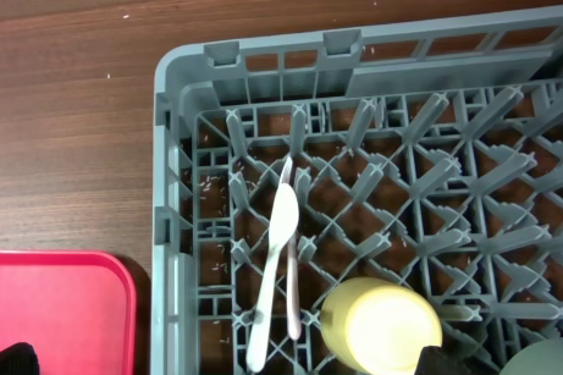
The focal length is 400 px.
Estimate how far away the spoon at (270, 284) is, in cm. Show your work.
Actual size ~ 15.3 cm
Edges: (252, 370), (291, 187)
Size in pixels = sqrt((291 - 252)**2 + (370 - 187)**2) = 187 px
Depth = focal length * actual size / size in pixels = 400 * 15.3 / 187 = 32.7 cm
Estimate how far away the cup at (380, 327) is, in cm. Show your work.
Actual size ~ 5.6 cm
Edges: (366, 371), (395, 284)
Size in pixels = sqrt((395 - 366)**2 + (371 - 284)**2) = 92 px
Depth = focal length * actual size / size in pixels = 400 * 5.6 / 92 = 24.3 cm
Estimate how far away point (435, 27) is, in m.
0.298
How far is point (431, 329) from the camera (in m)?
0.237
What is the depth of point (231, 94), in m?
0.380
